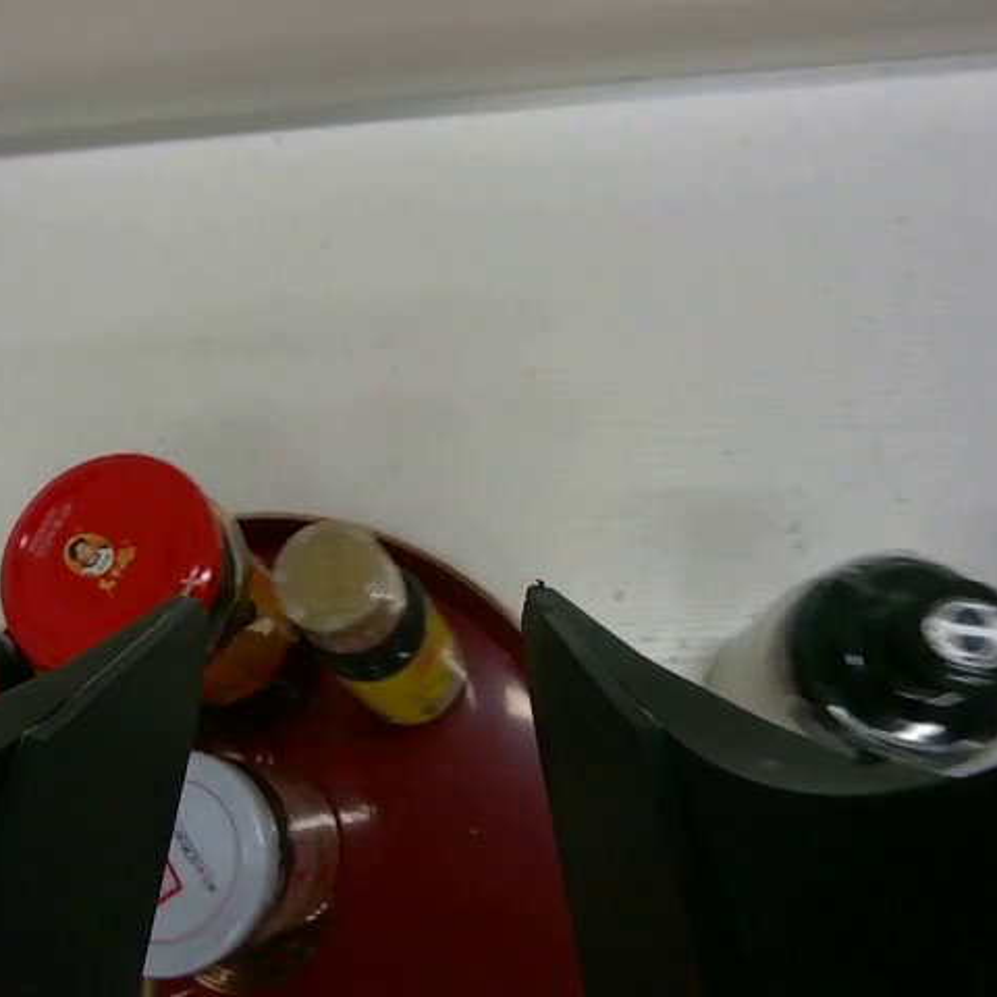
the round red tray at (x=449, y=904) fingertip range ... 21cm
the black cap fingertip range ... 14cm
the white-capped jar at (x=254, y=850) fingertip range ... 12cm
